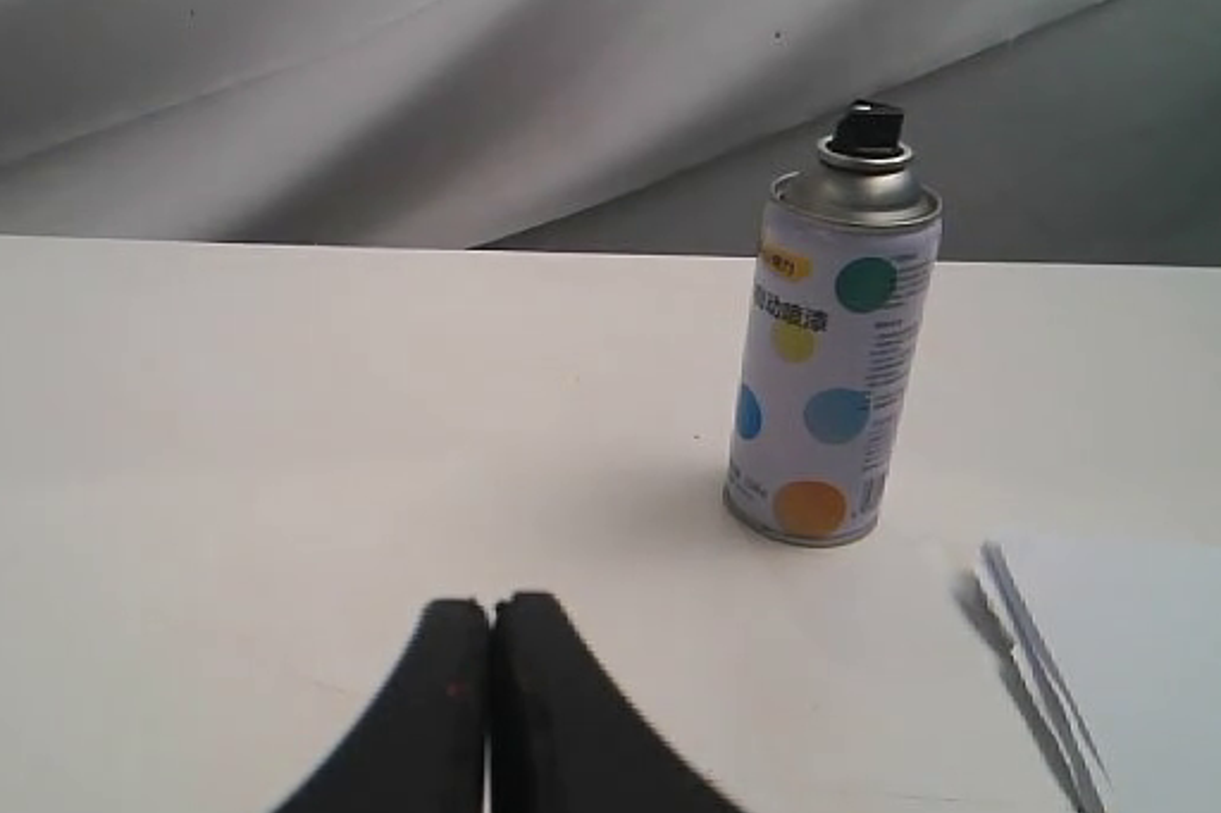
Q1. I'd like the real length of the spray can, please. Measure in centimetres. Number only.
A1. 16.3

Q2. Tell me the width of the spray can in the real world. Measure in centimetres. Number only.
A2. 5.7

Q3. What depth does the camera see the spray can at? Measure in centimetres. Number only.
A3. 39.1

